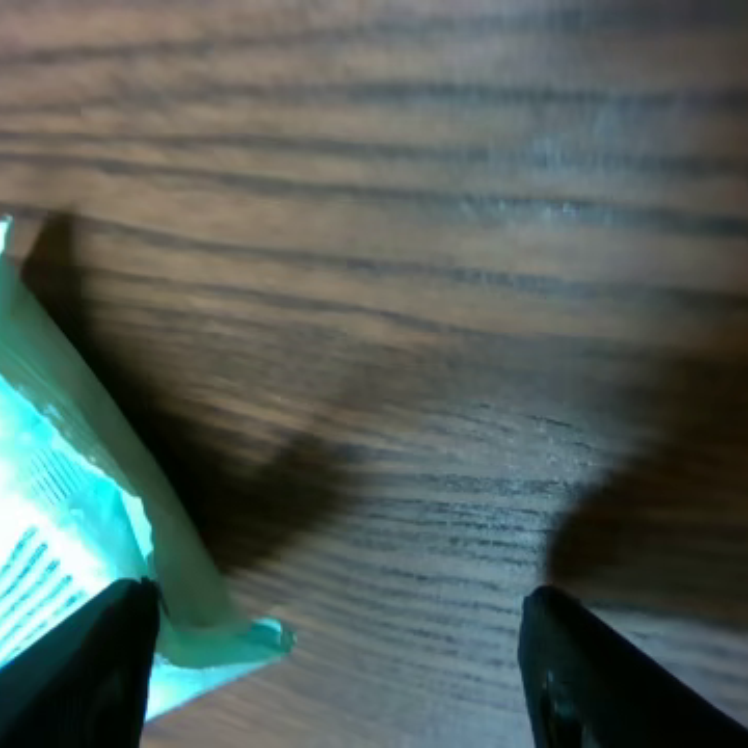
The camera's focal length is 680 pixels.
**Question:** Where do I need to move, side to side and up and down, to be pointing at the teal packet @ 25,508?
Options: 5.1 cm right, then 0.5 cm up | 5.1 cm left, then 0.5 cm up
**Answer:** 5.1 cm left, then 0.5 cm up

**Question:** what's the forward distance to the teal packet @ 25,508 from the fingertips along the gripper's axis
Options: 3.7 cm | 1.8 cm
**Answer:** 1.8 cm

